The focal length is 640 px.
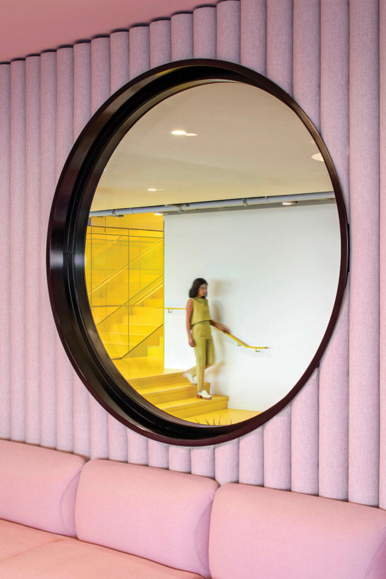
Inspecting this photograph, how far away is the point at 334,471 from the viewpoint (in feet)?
7.40

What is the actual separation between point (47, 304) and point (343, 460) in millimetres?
1612

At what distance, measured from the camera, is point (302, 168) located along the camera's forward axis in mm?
3226

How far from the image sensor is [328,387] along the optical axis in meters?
2.27

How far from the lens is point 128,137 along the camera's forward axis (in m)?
3.21

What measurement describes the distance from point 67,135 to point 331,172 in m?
1.40

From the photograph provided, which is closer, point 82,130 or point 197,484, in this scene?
point 197,484

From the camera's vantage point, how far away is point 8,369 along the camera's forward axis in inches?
132

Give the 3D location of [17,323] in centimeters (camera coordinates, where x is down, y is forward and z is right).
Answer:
(17, 328, -90)

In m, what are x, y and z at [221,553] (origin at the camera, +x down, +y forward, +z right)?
(0.93, 2.28, 0.10)

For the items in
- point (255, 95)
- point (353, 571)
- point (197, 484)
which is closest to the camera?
point (353, 571)

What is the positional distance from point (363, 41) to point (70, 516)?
2.21m

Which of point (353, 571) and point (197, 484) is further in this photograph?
point (197, 484)

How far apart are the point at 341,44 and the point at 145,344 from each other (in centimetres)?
198

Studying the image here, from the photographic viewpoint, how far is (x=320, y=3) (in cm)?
230

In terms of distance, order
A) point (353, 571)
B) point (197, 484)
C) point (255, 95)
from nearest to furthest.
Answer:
1. point (353, 571)
2. point (197, 484)
3. point (255, 95)

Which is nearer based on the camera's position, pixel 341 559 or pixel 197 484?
pixel 341 559

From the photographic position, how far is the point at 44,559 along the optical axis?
2431mm

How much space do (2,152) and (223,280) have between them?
4.53 ft

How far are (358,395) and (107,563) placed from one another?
1118 mm

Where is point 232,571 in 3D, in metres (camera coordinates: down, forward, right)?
(0.98, 2.24, 0.14)

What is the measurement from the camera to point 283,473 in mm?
2380

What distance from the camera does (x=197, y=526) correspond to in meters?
2.37
